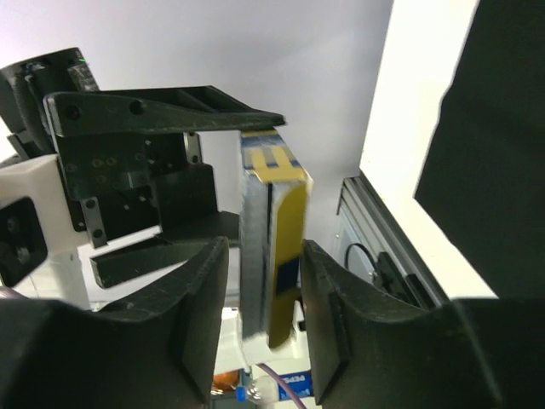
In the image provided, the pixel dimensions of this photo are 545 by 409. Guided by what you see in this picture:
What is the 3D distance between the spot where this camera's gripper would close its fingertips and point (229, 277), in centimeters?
64.0

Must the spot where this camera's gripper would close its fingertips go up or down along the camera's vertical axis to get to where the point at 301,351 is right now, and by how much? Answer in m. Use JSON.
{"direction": "down", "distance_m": 0.161}

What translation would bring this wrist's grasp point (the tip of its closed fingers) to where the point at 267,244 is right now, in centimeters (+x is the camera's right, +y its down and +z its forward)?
(0.2, -0.3, -1.8)

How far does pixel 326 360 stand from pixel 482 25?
1.104ft

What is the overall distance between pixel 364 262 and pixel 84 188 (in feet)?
1.64

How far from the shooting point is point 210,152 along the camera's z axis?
0.59 meters

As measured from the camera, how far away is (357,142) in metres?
0.61

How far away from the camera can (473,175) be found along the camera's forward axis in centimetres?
31.8

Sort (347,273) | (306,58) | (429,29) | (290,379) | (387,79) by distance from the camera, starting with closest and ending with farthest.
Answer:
(347,273)
(429,29)
(387,79)
(306,58)
(290,379)

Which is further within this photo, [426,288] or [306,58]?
[306,58]

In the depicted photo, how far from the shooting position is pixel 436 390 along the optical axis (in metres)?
0.04

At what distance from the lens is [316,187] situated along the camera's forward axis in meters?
0.67

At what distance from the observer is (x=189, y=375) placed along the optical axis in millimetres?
81

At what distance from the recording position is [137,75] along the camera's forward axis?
49.7 centimetres

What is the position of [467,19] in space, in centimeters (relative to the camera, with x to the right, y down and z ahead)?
(18.5, -17.4, 31.3)

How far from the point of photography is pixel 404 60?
0.43 m

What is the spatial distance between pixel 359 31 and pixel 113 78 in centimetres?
37.5

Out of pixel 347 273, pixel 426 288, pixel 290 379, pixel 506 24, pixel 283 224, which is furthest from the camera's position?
pixel 290 379

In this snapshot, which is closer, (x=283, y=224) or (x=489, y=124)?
(x=283, y=224)

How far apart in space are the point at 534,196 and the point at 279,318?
0.24 meters

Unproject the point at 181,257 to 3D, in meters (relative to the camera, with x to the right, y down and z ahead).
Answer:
(-0.058, 0.035, 0.218)

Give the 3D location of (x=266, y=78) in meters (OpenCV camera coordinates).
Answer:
(-0.007, -0.196, 0.527)

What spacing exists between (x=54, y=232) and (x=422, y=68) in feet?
1.31

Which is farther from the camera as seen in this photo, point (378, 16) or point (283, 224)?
point (378, 16)

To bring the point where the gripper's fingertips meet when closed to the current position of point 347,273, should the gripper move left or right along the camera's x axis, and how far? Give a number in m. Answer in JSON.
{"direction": "right", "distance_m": 0.026}

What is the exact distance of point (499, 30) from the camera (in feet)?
0.91

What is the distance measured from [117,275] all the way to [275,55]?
416mm
